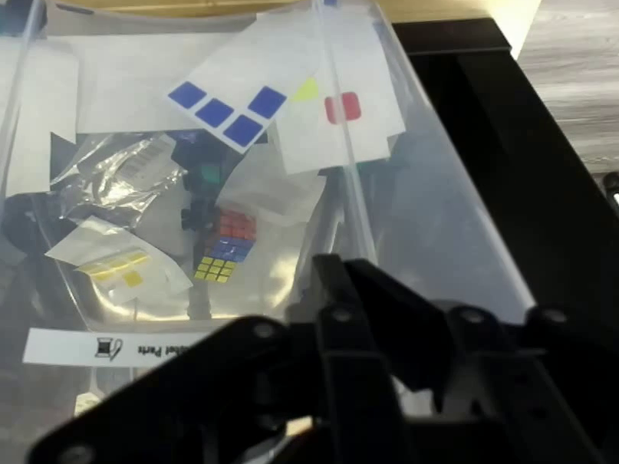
Seen from the camera, the spot at pixel (501,9) lies at a depth of sixteen inches.
Along the camera's viewing axis, the spot at pixel (453,370) is four inches out.
The spot at pixel (524,448) is at a depth of three inches.
